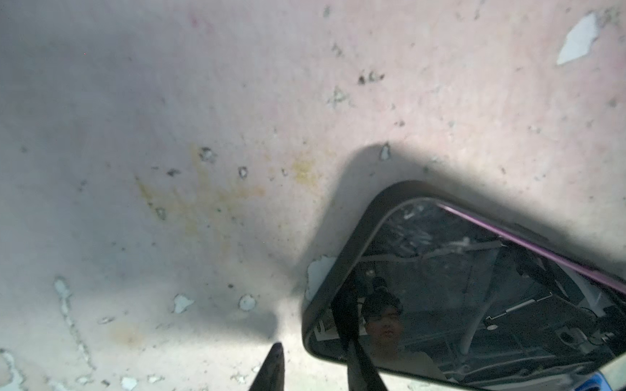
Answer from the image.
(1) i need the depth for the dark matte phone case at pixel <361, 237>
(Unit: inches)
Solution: It's roughly 3.2 inches from the lens.
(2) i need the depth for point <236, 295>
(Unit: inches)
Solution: It's roughly 3.4 inches from the lens.
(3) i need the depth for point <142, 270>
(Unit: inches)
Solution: It's roughly 3.1 inches from the lens.
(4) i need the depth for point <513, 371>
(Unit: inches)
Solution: It's roughly 4.2 inches from the lens.
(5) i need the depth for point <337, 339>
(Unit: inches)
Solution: It's roughly 3.6 inches from the lens.
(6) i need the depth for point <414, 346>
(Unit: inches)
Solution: It's roughly 3.8 inches from the lens.
